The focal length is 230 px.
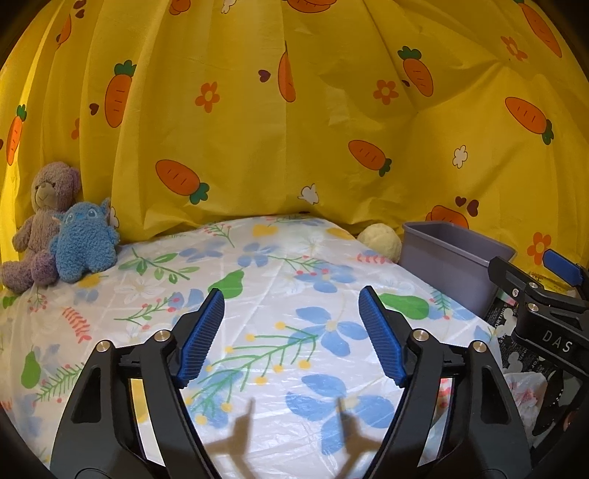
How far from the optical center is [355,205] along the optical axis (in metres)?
0.687

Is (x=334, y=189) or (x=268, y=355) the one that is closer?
(x=268, y=355)

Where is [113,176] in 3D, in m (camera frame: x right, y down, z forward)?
(-0.410, -0.134, 0.385)

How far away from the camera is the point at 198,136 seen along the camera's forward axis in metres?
0.499

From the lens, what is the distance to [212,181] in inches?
21.85

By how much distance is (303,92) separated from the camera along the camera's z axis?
508 mm

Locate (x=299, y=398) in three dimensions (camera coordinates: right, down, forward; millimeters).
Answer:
(8, 160, 176)

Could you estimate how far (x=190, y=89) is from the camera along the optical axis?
1.454 ft

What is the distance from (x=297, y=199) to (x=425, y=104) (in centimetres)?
52.6

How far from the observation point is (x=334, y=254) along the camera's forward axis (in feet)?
1.492

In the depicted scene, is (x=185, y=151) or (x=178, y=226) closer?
(x=185, y=151)

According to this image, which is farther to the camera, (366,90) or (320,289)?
(366,90)

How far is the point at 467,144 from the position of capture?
450 millimetres

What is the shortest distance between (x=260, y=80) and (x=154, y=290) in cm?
47.7

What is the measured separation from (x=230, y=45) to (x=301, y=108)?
24.5 cm

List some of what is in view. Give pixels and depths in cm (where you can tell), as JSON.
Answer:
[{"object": "pale yellow ball", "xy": [379, 243], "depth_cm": 56.1}, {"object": "crumpled white wrapper", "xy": [526, 398]}, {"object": "purple bear", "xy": [41, 221]}]

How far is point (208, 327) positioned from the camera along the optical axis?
0.087 m

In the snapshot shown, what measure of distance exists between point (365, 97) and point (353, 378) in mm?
683
